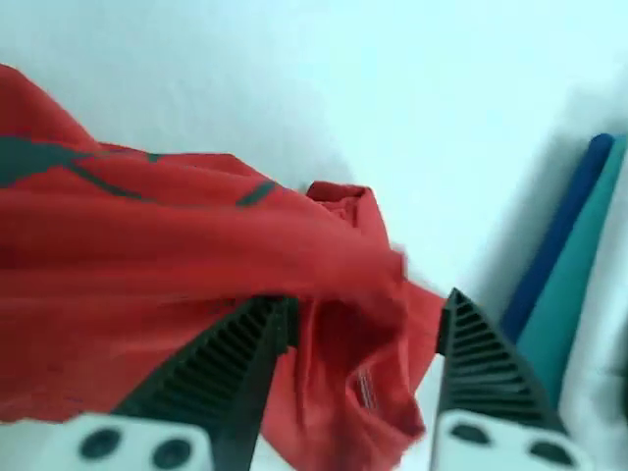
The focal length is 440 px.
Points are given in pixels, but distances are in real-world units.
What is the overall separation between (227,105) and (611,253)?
16.1cm

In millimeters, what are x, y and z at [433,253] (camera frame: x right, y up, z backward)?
(50, -8, -203)

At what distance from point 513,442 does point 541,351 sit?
11.6cm

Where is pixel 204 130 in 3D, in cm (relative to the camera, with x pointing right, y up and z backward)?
(-5.0, 4.4, -18.8)

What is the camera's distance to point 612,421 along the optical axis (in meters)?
0.152

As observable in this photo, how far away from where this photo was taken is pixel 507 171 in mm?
203

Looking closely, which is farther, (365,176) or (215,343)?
(365,176)

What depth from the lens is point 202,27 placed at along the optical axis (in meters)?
0.184

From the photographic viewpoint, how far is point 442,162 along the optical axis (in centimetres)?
19.9

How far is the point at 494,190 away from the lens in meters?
0.203

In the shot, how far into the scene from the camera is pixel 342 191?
186mm

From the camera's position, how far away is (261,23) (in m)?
0.186

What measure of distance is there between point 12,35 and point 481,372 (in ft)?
0.683

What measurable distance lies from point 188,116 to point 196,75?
17 mm

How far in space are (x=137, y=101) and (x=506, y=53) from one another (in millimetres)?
161

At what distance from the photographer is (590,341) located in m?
0.159

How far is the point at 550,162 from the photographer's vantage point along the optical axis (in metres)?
0.204

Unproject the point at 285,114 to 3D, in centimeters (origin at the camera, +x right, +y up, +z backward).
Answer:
(-1.6, 5.2, -19.1)

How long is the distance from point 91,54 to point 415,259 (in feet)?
0.529

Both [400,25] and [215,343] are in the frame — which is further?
[400,25]
